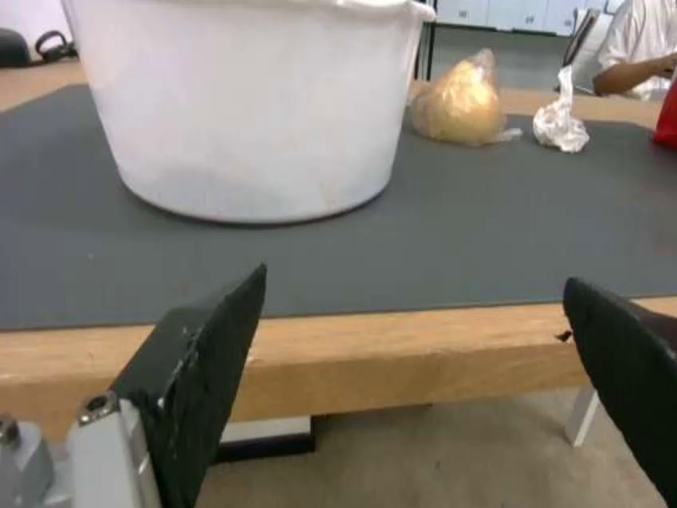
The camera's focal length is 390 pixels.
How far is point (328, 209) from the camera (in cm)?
22.9
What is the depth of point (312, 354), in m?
0.155
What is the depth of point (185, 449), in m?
0.082
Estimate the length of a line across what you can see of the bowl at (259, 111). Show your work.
Real size ≈ 17.4 cm
Edges: (97, 111), (404, 111)
Size in the image = 404 − 97 = 307 px
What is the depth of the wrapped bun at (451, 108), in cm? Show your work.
Real size ≈ 9.4 cm
Edges: (410, 122), (499, 93)
Size in the image = √((499 − 410)² + (122 − 93)²) = 94 px
Distance = focal length × real size / size in the image = 390 × 9.4 / 94 = 39.0 cm
